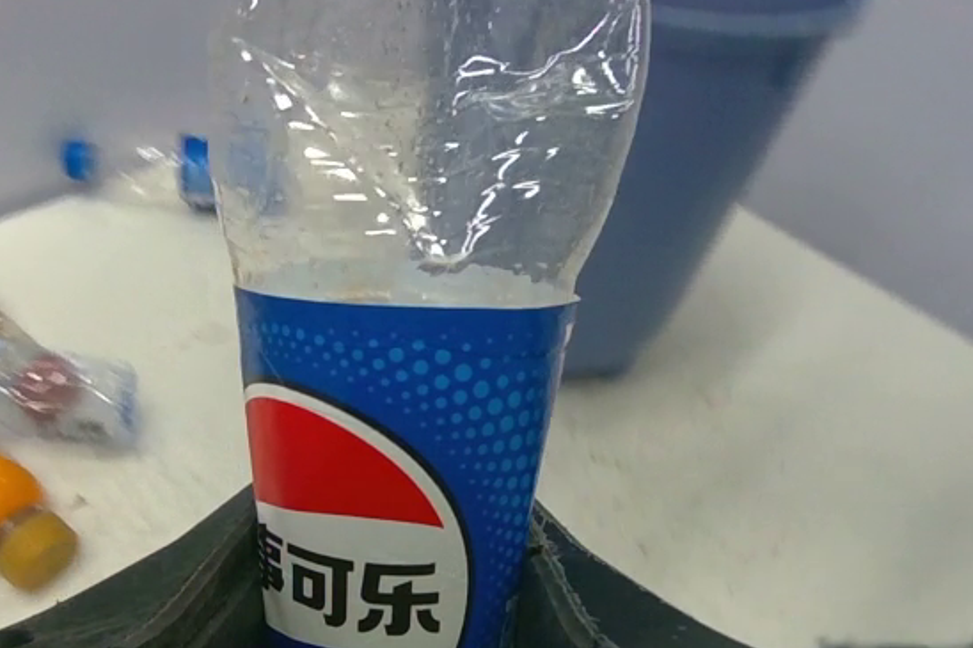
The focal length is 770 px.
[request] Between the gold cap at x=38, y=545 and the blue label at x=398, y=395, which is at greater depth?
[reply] gold cap
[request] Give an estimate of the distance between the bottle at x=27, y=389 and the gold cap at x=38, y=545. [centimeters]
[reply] 10.8
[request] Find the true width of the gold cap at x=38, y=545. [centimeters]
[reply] 3.9
